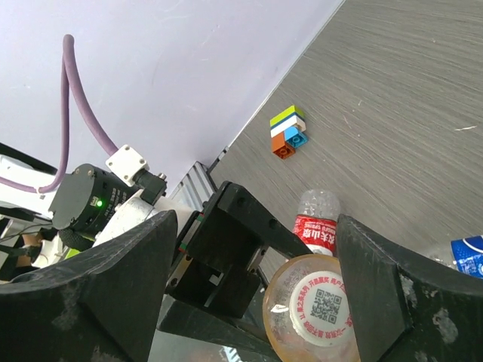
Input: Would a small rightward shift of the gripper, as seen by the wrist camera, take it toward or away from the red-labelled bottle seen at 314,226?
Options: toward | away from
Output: toward
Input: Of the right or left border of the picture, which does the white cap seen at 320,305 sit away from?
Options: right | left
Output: left
